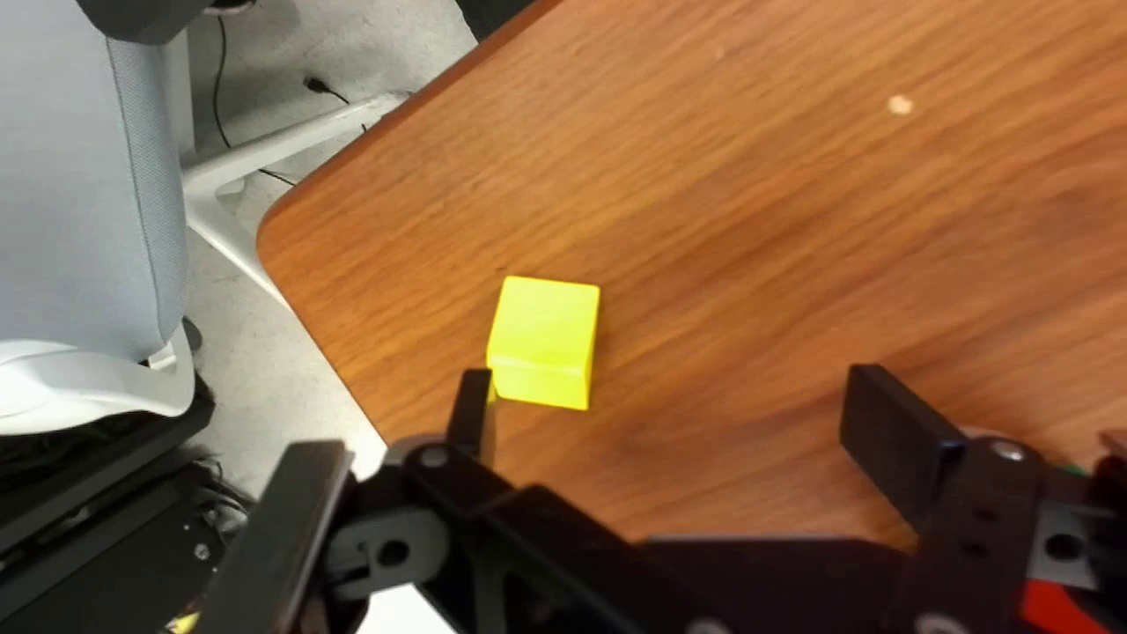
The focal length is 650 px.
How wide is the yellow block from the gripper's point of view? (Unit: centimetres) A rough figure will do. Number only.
3
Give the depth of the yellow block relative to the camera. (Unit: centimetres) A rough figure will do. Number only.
18
